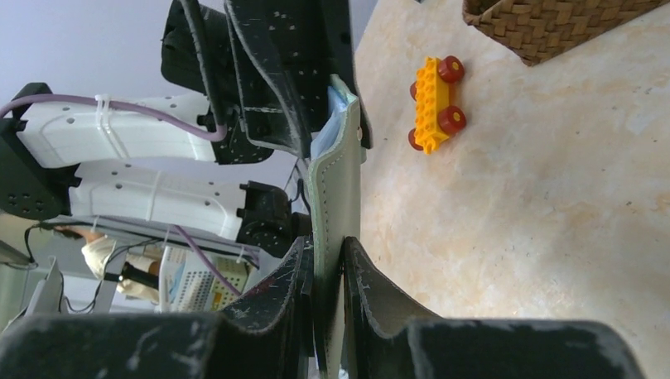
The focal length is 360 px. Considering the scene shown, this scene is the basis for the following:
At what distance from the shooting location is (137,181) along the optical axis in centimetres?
42.7

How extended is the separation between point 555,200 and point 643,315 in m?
0.089

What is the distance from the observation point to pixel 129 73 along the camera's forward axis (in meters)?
0.657

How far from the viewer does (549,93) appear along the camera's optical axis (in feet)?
0.934

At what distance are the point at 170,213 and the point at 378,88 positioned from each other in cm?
35.2

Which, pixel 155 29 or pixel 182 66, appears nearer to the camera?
pixel 182 66

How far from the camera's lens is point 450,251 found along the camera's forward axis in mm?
334

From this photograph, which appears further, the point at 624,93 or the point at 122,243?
the point at 122,243

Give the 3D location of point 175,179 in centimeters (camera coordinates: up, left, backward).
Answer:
(1.3, 20.2, -45.7)

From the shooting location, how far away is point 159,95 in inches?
26.88

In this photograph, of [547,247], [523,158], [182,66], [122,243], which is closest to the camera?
[547,247]

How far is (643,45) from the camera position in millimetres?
231

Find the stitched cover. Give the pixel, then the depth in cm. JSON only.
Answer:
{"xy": [335, 184], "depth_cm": 12.2}

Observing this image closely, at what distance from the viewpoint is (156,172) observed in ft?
1.473

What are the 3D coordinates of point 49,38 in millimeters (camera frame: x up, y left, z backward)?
(253, 479, -603)

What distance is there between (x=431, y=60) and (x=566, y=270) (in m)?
0.258

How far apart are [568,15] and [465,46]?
0.518 ft

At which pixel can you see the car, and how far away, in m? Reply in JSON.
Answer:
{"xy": [435, 103], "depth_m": 0.371}

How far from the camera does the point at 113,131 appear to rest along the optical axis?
1.145 feet
